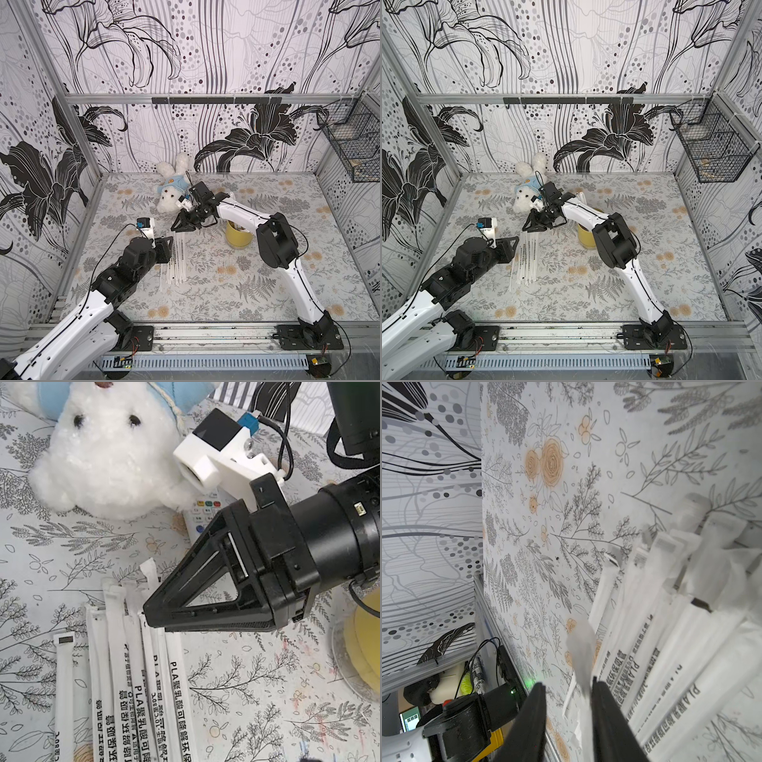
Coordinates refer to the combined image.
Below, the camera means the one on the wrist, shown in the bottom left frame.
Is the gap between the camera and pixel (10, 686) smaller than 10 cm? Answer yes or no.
no
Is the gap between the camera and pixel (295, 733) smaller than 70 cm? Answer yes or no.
yes
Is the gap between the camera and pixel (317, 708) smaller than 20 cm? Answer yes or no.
no
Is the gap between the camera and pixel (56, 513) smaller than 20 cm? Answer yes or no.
no
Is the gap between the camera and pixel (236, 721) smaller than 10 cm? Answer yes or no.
no
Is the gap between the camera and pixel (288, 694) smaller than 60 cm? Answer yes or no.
yes
